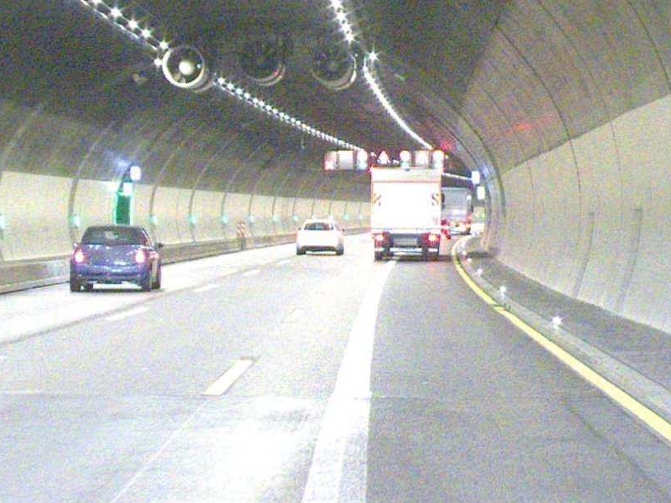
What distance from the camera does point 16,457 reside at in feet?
57.3

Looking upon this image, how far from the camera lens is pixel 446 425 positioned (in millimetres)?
20386

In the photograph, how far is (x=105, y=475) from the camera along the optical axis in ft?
53.6

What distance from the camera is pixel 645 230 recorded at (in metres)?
44.1

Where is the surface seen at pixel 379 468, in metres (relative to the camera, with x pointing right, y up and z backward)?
(0.27, -1.31, -17.13)

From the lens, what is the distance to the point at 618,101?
46.2m

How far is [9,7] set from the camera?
68.4 m

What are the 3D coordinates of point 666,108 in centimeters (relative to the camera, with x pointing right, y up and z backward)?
(455, 196, -3869)

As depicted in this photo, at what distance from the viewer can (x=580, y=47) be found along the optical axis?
46769mm

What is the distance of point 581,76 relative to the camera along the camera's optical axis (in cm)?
5097

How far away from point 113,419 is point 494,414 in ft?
9.99

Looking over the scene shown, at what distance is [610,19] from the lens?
40.3 m

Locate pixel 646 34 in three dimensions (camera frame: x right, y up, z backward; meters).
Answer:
(4.15, 2.87, -37.46)
